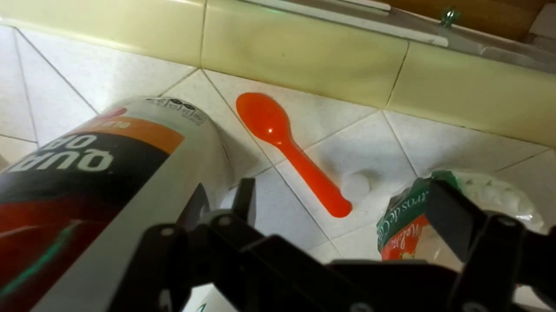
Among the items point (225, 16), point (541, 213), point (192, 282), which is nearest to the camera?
point (192, 282)

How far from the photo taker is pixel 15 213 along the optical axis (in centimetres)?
14.0

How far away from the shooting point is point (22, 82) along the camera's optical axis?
28.3 centimetres

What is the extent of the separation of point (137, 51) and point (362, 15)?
17.9 centimetres

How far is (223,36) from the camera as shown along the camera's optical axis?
0.803 feet

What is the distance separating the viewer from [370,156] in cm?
28.7

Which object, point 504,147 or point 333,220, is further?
point 333,220

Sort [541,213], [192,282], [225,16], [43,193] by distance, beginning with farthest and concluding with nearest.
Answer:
1. [541,213]
2. [225,16]
3. [43,193]
4. [192,282]

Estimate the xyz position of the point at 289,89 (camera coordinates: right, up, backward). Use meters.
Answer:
(0.008, 0.056, -0.261)

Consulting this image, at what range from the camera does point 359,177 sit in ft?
0.97

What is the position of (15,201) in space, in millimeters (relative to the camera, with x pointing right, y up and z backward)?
(-122, -20, -147)

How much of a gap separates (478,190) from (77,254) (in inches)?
10.08

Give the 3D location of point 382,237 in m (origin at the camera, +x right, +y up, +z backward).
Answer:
(0.086, -0.068, -0.270)

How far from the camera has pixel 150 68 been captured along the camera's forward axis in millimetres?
266

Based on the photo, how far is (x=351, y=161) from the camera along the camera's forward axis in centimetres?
29.1

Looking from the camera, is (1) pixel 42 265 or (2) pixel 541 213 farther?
(2) pixel 541 213

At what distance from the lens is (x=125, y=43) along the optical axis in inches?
10.05

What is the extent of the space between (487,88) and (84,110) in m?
0.34

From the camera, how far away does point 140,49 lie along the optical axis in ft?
0.84

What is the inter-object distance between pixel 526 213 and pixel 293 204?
0.19 m

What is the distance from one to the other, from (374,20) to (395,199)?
0.15 m

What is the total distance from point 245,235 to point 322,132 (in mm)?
185

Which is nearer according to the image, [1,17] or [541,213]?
[1,17]
